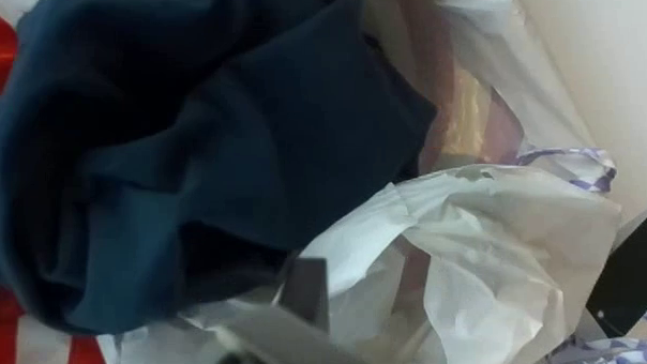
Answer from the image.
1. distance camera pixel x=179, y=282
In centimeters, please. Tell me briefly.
Pixel x=179, y=282 appears at a camera distance of 30.9 cm.
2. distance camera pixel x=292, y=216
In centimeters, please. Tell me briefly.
Pixel x=292, y=216 appears at a camera distance of 32.9 cm.
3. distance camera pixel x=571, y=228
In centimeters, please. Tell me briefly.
Pixel x=571, y=228 appears at a camera distance of 36.2 cm.
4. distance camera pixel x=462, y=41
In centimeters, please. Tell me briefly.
Pixel x=462, y=41 appears at a camera distance of 41.1 cm.
